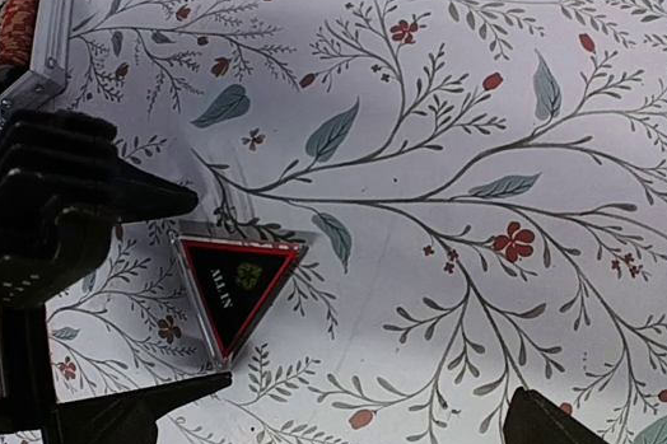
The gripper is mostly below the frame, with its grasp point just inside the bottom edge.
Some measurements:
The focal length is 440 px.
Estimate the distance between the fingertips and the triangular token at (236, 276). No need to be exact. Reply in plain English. Measured from the fingertips, the triangular token at (236, 276) is 105 mm away.
